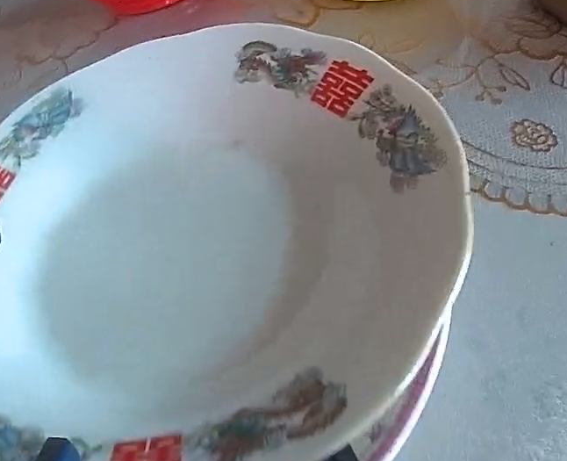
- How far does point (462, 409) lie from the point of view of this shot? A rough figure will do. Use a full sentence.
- Point (462, 409) appears at a camera distance of 6 in.
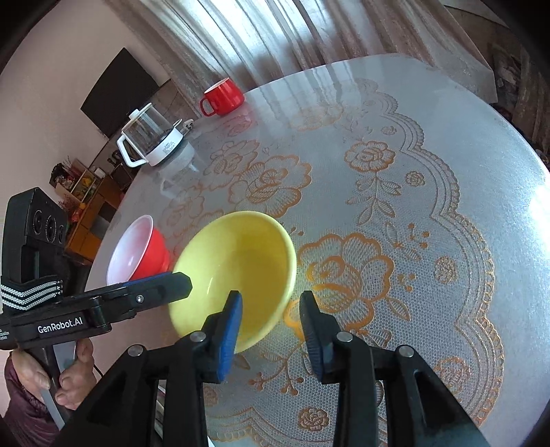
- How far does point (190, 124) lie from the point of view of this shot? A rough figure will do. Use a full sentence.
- Point (190, 124) appears at a camera distance of 22 in.
